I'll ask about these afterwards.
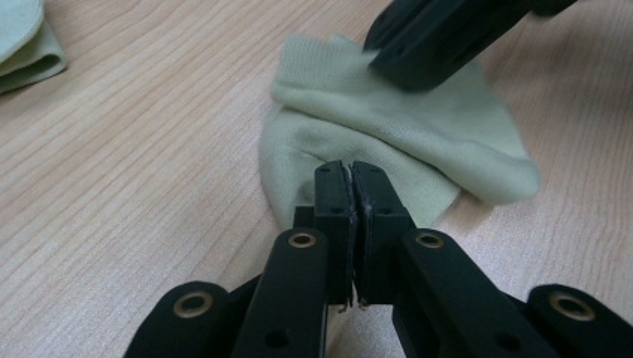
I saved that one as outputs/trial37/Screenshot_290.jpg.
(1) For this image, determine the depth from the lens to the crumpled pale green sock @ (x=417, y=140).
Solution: 10.5 centimeters
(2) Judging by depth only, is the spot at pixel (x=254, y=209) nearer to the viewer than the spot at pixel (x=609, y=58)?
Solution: yes
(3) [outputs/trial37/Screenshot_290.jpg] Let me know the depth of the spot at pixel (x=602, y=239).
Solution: 11.3 centimeters
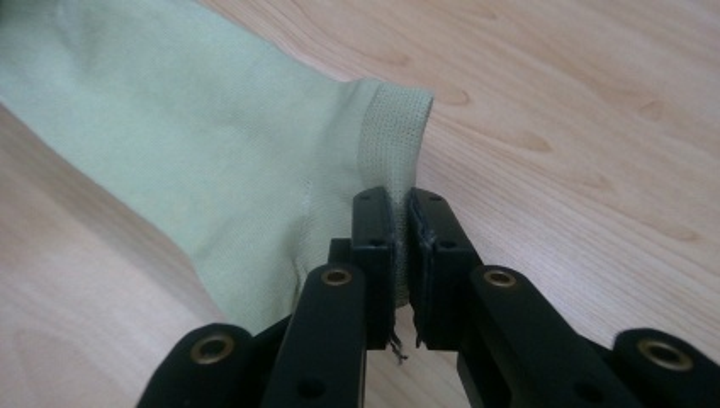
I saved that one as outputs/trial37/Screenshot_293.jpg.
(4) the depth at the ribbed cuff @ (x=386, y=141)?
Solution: 10.8 centimeters
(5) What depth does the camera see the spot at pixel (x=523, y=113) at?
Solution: 20.6 centimeters
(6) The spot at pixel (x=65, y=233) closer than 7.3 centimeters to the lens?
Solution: no
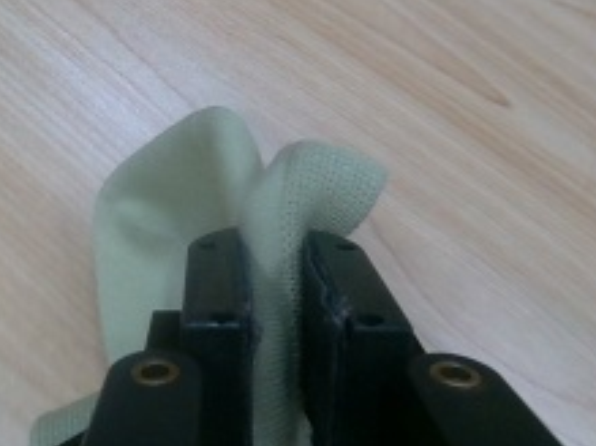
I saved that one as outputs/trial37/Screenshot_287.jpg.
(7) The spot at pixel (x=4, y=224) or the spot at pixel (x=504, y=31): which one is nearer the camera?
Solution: the spot at pixel (x=4, y=224)
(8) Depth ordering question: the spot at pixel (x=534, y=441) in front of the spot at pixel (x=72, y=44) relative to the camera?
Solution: yes
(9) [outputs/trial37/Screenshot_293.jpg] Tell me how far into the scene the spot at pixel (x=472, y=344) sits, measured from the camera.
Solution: 7.5 centimeters
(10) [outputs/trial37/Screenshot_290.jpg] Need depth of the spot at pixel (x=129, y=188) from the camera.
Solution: 11.2 centimeters
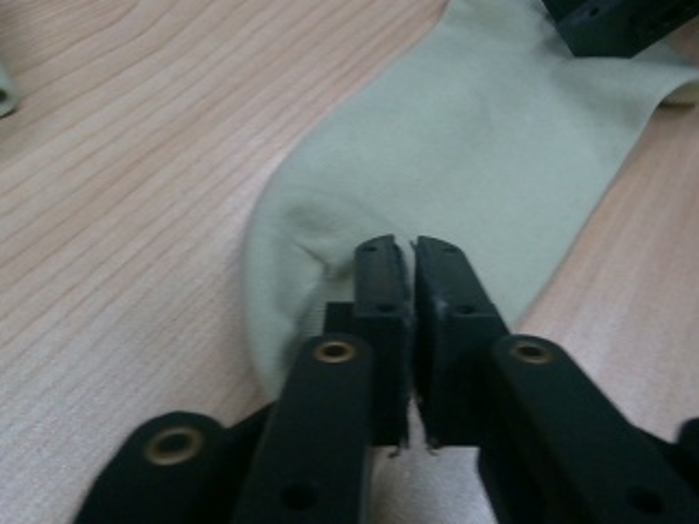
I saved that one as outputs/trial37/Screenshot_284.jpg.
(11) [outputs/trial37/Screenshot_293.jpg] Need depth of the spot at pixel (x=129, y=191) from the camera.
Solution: 18.0 centimeters
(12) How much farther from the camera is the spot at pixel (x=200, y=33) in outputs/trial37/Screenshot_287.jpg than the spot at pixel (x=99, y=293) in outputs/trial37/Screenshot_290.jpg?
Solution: 9.0 centimeters
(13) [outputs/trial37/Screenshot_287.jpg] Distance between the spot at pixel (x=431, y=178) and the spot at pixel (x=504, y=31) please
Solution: 6.3 centimeters
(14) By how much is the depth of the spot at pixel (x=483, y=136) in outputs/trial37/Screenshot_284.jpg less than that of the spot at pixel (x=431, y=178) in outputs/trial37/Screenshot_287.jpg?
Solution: 5.8 centimeters
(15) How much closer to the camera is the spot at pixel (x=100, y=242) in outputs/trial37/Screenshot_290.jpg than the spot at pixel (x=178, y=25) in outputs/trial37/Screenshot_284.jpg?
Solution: 5.3 centimeters
